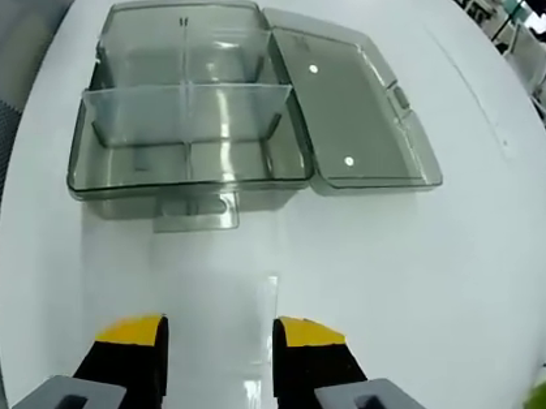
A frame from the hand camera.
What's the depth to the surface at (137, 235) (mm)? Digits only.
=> 140
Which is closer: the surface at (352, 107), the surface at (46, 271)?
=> surface at (46, 271)
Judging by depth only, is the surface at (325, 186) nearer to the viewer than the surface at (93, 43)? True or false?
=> true
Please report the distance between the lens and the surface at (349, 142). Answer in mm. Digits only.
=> 171
